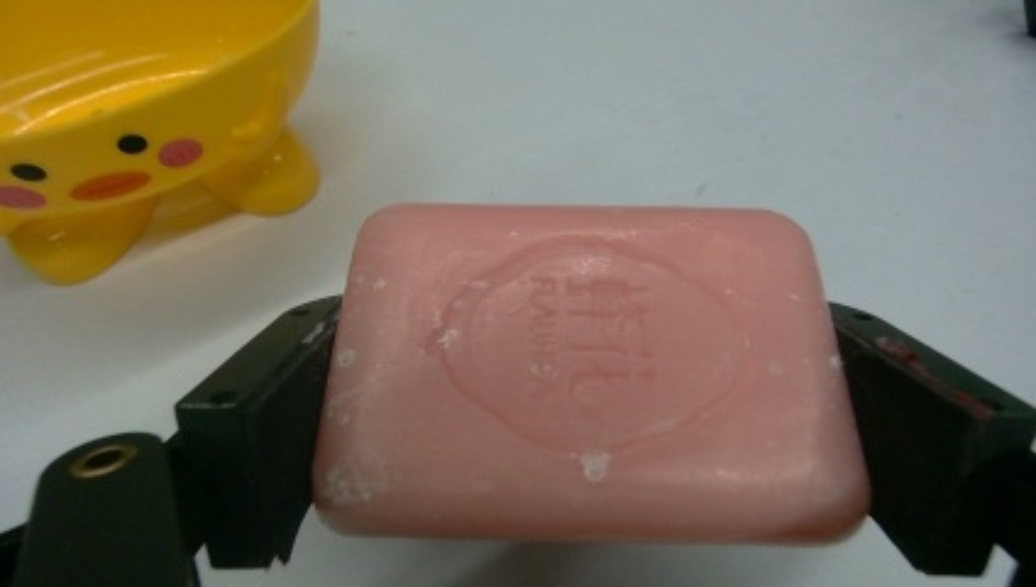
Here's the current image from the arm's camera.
Q1. Imagine wiping the image blank with a sideways stroke beginning at the right border. Does the yellow dish at (128,130) vanish ahead of the centre point?
A1. no

Q2. If you ran np.fliplr on the photo, which side would the yellow dish at (128,130) appear on, left or right?
A2. right

